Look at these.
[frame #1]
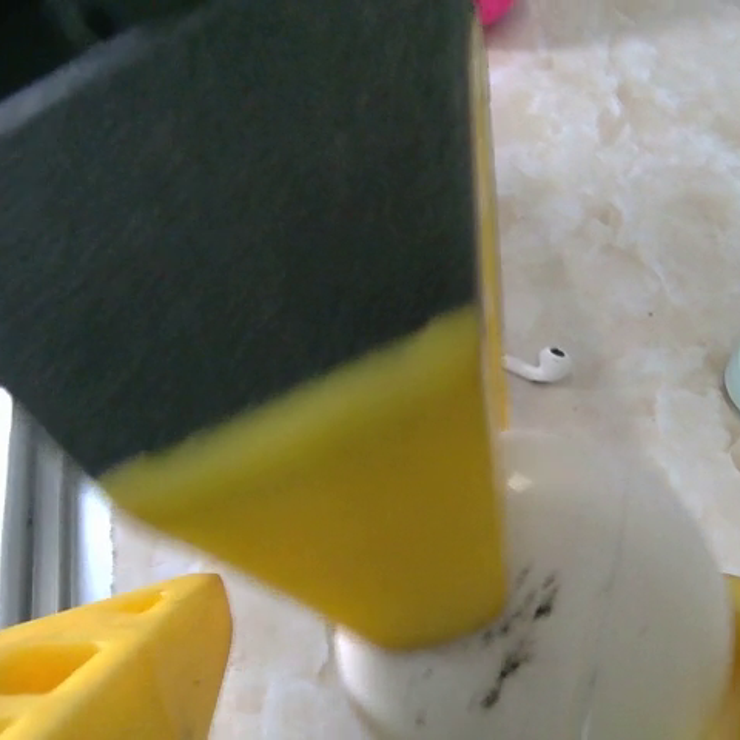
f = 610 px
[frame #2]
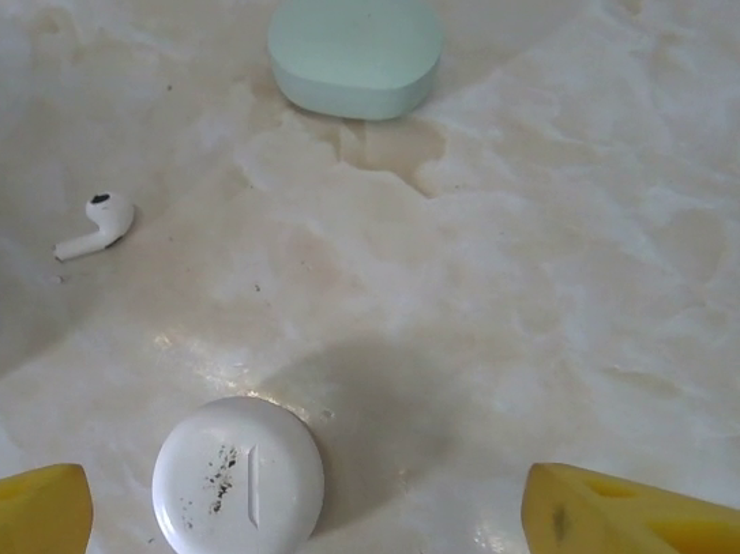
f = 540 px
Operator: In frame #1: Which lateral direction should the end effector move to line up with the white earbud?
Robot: right
